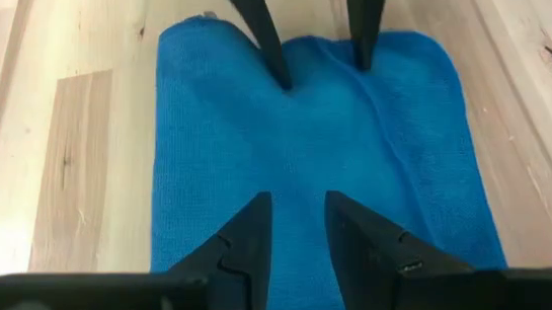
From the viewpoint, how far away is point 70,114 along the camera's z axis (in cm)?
19.1

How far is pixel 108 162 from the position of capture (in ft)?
0.579

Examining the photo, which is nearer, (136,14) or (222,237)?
(222,237)

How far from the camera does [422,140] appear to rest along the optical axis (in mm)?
157

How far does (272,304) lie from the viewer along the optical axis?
13.8cm

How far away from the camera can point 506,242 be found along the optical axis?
139 mm

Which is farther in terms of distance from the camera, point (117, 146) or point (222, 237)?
point (117, 146)

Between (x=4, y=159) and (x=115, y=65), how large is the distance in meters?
0.085

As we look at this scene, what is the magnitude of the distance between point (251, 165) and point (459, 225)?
3.75 inches

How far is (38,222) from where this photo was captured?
0.555 feet

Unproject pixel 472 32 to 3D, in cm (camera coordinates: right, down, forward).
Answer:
(10.6, -6.6, 17.7)

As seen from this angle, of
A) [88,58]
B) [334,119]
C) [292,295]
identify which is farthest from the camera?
[88,58]

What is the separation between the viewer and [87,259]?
0.159 meters

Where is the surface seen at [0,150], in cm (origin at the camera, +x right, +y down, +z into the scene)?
(-16.4, -0.3, 18.9)

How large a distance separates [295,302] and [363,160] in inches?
2.72

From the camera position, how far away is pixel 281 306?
137 mm

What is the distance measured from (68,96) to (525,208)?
9.74 inches

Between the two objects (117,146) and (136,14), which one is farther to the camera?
(136,14)

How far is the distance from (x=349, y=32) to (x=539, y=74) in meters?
0.095

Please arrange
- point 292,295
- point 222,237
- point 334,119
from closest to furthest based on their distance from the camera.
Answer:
point 222,237 < point 292,295 < point 334,119

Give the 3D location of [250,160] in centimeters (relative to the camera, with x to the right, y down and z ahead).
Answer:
(-1.3, 0.3, 16.1)

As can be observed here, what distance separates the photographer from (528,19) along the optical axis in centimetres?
17.5

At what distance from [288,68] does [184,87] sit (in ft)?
0.188
